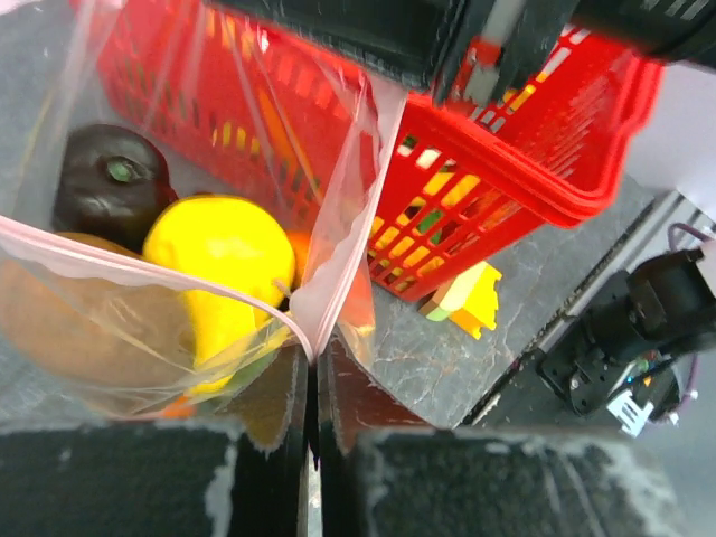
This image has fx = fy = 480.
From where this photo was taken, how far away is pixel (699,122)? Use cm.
65.5 centimeters

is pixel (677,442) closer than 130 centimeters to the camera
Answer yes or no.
Yes

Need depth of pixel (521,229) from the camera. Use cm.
32.4 centimeters

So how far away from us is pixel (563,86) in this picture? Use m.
0.509 meters

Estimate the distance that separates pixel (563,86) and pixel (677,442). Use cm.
38.6 centimeters

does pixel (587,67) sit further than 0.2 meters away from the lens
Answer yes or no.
Yes

